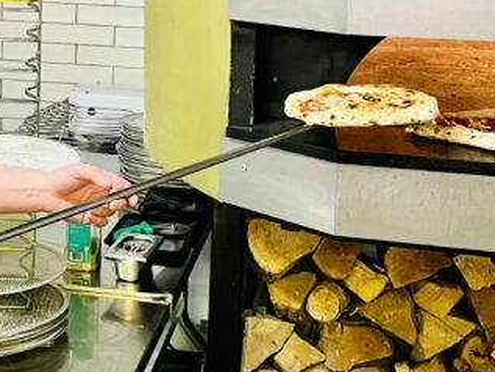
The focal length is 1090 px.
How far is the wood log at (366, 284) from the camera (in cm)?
277.5
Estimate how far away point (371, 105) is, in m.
2.391
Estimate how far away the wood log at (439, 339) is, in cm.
274.8
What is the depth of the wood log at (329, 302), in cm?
281.1
